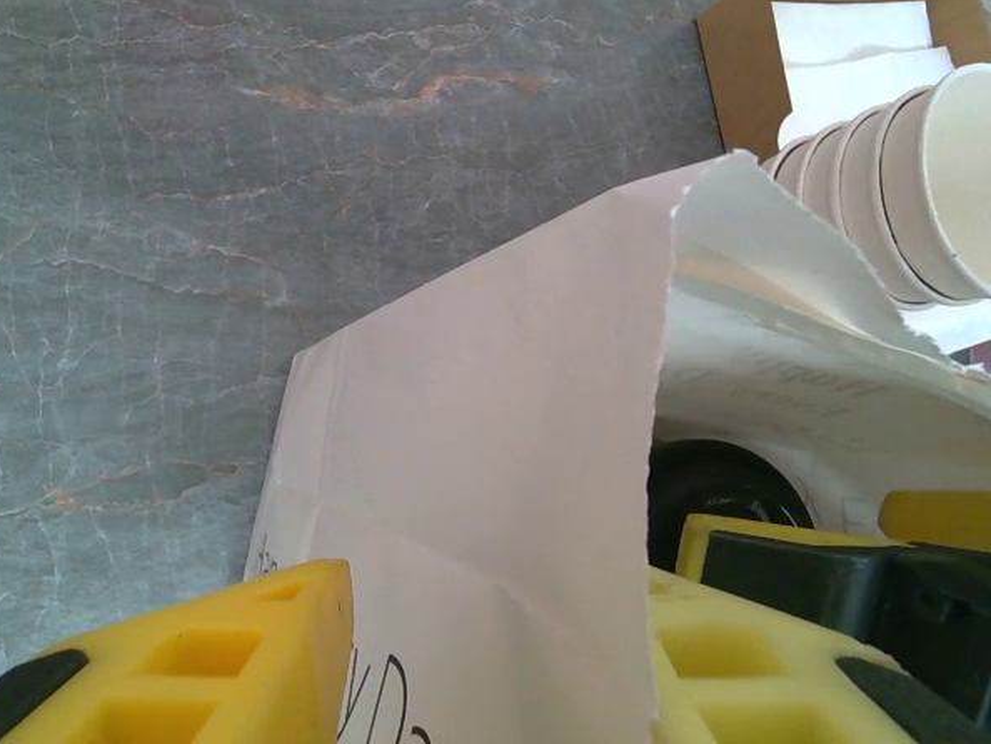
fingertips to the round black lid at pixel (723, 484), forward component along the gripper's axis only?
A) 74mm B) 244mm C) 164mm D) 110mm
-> D)
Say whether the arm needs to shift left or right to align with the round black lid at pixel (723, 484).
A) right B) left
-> A)
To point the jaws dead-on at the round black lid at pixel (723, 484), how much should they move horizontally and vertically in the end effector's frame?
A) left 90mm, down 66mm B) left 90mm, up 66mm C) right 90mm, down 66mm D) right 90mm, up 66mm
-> C)
